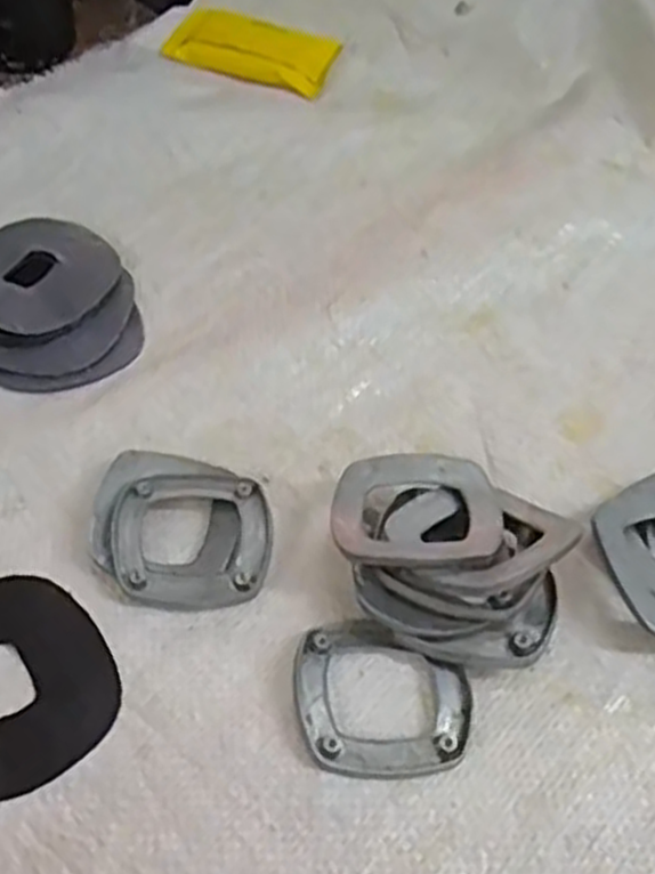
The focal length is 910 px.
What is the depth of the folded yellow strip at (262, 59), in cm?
53.7
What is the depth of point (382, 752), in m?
0.321
